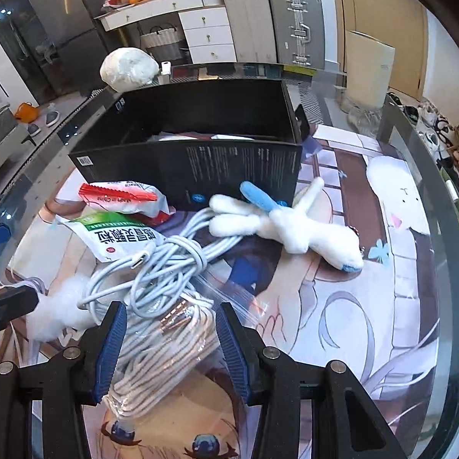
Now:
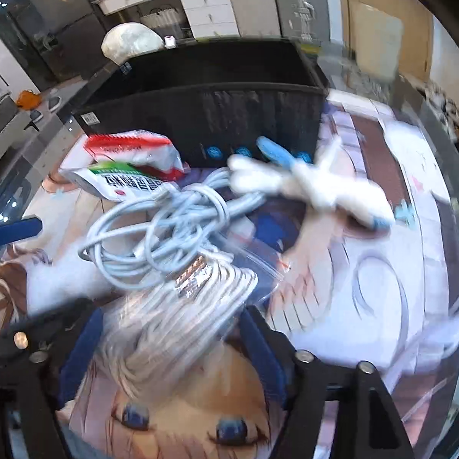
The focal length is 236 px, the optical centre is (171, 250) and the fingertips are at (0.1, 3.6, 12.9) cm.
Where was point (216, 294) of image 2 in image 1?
[195, 335]
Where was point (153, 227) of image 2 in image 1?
[137, 283]
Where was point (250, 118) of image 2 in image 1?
[231, 169]
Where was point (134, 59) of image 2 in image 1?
[129, 93]
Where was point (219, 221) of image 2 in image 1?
[198, 269]
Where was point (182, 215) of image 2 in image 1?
[164, 267]
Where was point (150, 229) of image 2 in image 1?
[134, 285]
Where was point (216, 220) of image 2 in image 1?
[195, 267]
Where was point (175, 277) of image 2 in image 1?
[160, 318]
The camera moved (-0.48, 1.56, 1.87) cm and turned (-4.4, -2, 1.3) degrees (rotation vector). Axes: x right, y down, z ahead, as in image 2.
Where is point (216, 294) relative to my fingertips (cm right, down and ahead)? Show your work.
Same point in image 1: (195, 335)
Lens distortion: too large to triangulate
Depth: about 12.8 cm
Right of the camera = (x - centre x) * depth / focal length = (216 - 171) * 12.8 / 236 = 2.4 cm
Down from the camera = (y - centre y) * depth / focal length = (294 - 250) * 12.8 / 236 = 2.4 cm
Offset = (right, down, depth) - fingertips = (2.4, 2.4, 12.8) - (0.1, 3.6, 12.9) = (2.3, -1.2, -0.1) cm
Is that point where the fingertips would close? maybe
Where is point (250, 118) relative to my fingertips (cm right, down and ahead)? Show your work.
Same point in image 1: (231, 169)
Lens distortion: too large to triangulate
Depth: about 12.1 cm
Right of the camera: about 4.8 cm
Down from the camera: about -8.1 cm
Offset = (right, down, depth) - fingertips = (4.8, -8.1, 12.1) - (0.1, 3.6, 12.9) = (4.7, -11.7, -0.8) cm
Is that point where the fingertips would close? no
